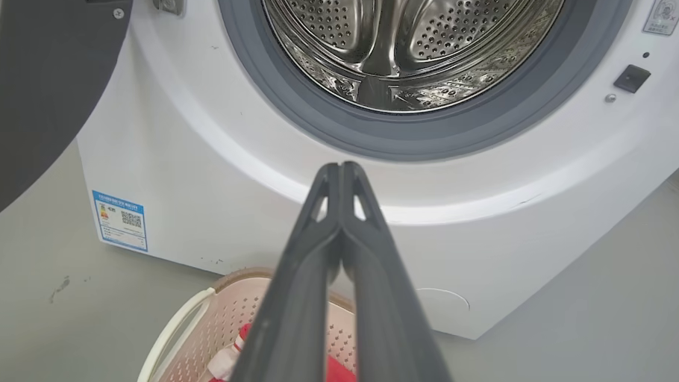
From this vantage point, how far off is the surface at (42, 226)?
Answer: approx. 57.1 centimeters
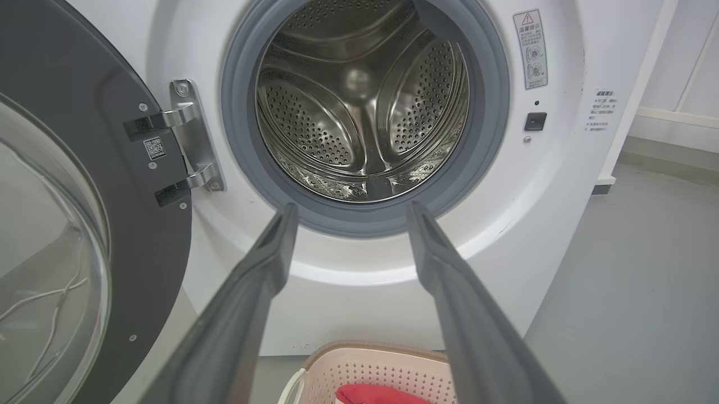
From this vantage point, how far off is the surface at (377, 283)?
Answer: approx. 44.0 centimeters
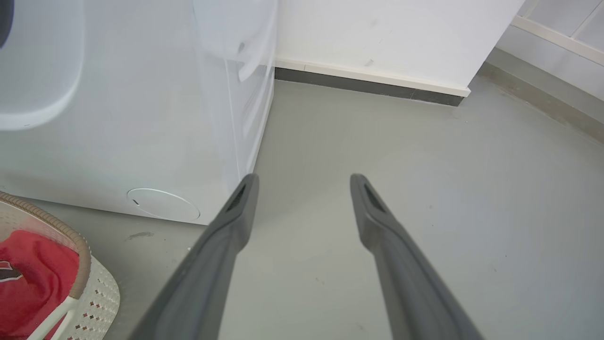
From this vantage point, how far off is the surface at (109, 78)?
Answer: approx. 20.3 centimeters
